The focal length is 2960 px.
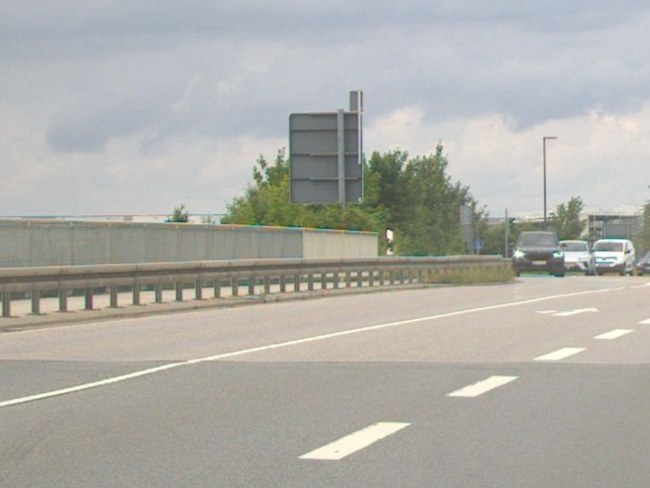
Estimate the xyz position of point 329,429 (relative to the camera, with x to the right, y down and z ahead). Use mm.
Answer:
(31, 1202, 19323)

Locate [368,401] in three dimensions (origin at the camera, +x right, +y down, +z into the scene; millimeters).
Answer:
(324, 1168, 22212)

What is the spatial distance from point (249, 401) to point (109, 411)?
5.19 feet

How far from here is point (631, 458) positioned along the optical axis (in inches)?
680

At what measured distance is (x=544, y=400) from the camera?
22447mm

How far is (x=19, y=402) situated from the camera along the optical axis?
72.3 ft

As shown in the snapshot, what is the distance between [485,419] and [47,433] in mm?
3262

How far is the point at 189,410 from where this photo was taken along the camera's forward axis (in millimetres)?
20934

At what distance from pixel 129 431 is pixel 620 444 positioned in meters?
3.15

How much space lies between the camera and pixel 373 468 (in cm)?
1657

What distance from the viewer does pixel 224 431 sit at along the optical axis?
19176 mm

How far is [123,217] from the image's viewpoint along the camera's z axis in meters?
53.2

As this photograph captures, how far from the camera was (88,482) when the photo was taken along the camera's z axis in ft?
51.2

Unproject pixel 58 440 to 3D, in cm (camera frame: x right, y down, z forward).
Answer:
(-162, 119, 1822)

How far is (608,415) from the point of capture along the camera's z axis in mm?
20735
